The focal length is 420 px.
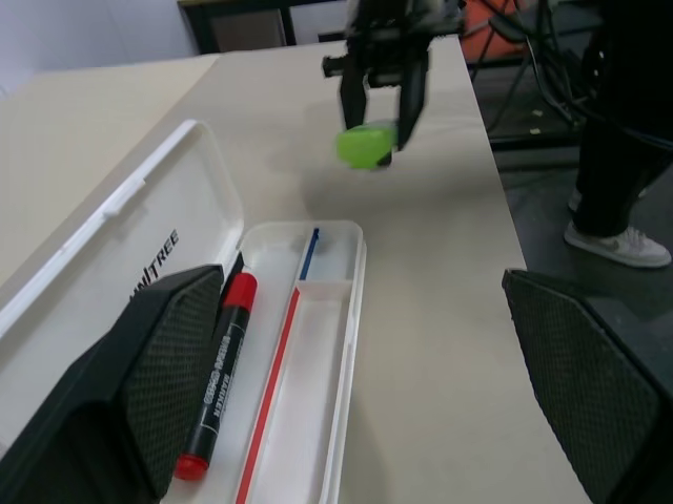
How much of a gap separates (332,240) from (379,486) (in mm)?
156

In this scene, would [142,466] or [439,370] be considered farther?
[439,370]

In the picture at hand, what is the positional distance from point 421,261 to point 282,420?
0.129 meters

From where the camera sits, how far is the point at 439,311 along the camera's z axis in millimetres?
233

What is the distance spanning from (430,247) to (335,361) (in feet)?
0.349

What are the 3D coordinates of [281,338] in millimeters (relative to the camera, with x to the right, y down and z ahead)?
(-29, 44, 218)

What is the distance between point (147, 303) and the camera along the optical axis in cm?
7.3

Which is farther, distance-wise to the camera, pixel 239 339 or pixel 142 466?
pixel 239 339

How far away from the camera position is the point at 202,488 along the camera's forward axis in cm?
17.2

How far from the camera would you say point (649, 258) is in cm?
110.1

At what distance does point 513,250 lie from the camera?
0.856ft

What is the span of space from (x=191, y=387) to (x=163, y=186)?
0.500 ft

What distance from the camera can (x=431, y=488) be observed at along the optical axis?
16.6 centimetres

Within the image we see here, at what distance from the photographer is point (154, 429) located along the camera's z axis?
0.215ft

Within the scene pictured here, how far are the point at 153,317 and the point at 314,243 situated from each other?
0.212 m

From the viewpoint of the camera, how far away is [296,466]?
173 mm

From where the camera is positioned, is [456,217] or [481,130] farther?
[481,130]

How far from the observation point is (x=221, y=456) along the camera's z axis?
18.2 centimetres

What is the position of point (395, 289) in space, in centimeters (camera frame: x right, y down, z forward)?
(3.5, 2.1, 24.9)

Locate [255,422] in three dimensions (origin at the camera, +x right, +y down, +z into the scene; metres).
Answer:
(-0.037, 0.075, 0.184)

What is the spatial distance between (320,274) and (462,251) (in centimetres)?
9.2

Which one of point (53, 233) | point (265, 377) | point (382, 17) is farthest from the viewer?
point (53, 233)

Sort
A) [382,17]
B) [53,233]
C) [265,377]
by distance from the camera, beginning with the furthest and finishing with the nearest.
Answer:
[53,233]
[382,17]
[265,377]
